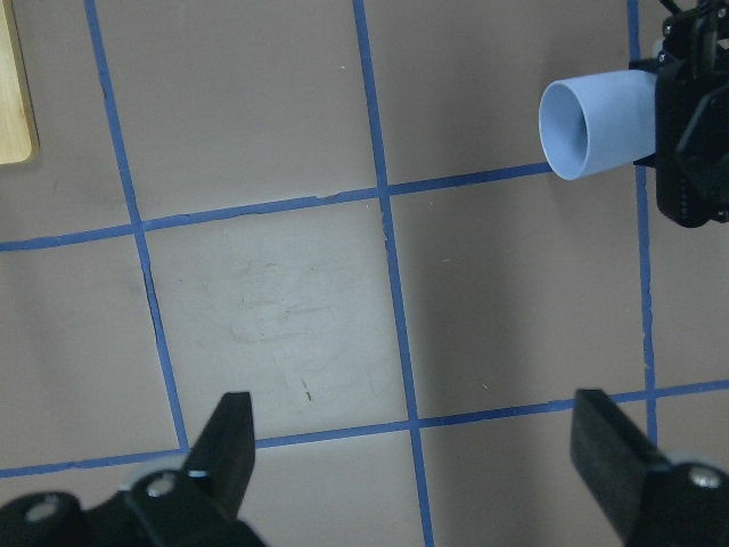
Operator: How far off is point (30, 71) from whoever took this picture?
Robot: About 48.1cm.
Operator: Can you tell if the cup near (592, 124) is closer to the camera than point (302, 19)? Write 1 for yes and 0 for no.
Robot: 1
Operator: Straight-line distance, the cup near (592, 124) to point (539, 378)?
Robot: About 25.4cm.
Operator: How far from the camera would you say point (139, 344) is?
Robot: About 52.9cm.
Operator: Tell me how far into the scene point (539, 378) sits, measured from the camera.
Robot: About 53.1cm.
